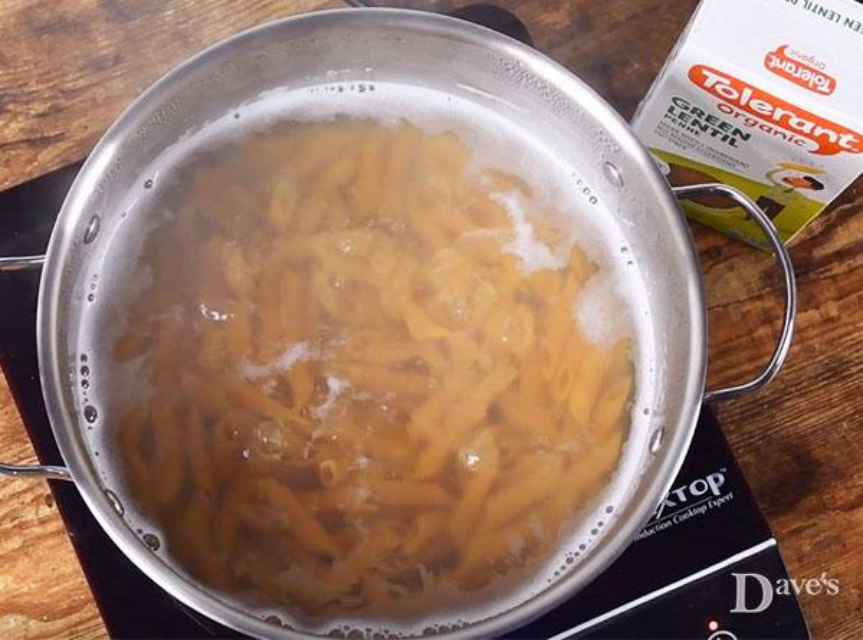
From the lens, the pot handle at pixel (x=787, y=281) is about 0.717 m away.
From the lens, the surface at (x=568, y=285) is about 0.752 m away.
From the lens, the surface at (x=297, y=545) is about 0.723 m away.
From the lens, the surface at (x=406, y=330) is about 0.741 m away.
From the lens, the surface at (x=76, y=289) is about 0.728 m away.
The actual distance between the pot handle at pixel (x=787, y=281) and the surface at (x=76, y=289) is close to 0.277 m.
